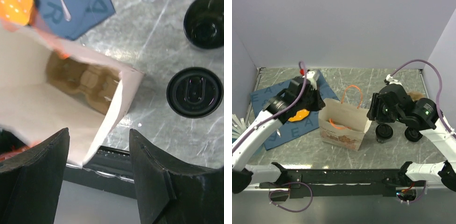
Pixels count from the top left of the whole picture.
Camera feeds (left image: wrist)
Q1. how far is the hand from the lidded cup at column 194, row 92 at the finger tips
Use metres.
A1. approximately 0.226 metres

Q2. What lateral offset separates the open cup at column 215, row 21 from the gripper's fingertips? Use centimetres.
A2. right 21.1 centimetres

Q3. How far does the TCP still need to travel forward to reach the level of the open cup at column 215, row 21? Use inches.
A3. approximately 10.5 inches

